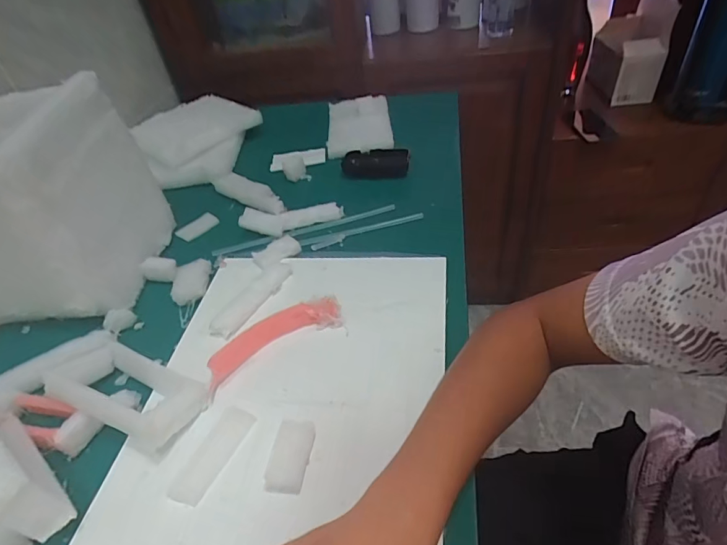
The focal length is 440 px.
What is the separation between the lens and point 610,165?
3.386 ft

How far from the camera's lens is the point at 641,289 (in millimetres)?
296

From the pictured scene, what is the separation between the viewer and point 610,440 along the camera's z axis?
0.497 meters

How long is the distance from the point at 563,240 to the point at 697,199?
12.44 inches

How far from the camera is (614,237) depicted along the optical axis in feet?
3.916

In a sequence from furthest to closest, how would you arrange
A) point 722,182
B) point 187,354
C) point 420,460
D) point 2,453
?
point 722,182 → point 187,354 → point 2,453 → point 420,460

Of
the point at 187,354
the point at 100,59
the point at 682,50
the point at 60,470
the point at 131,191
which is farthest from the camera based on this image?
the point at 682,50

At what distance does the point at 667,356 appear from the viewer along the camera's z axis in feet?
0.963

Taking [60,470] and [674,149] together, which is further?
[674,149]

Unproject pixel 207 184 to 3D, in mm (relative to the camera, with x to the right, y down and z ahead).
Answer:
(-268, -151, 759)

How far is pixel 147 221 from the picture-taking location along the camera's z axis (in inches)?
24.37

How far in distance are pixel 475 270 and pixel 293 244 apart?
2.698ft

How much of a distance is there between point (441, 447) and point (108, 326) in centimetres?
43.3

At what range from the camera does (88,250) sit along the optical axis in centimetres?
50.8

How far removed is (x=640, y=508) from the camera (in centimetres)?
41.2

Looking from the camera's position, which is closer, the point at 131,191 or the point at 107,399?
the point at 107,399

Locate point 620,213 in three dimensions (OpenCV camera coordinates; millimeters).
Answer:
(658, -150, 1130)

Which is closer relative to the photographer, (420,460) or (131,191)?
(420,460)

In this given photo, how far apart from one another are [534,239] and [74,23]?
1.119 metres

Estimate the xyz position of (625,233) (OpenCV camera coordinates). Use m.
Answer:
(0.701, -0.104, 1.184)

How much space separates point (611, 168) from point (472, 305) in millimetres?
601

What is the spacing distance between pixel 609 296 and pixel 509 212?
874 mm

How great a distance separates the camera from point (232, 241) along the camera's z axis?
0.639m
